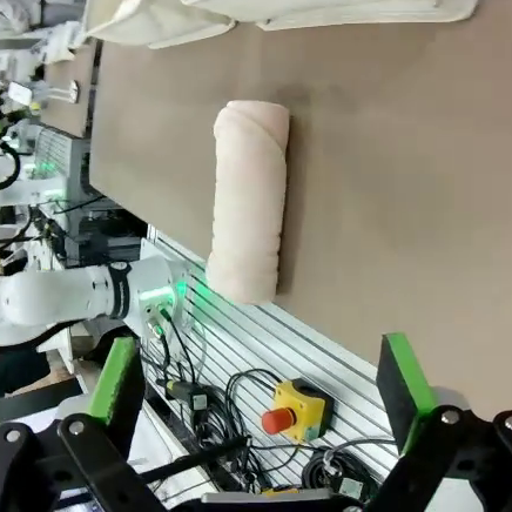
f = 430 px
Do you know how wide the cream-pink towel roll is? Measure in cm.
7.4 cm
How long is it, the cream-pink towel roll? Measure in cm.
21.3 cm
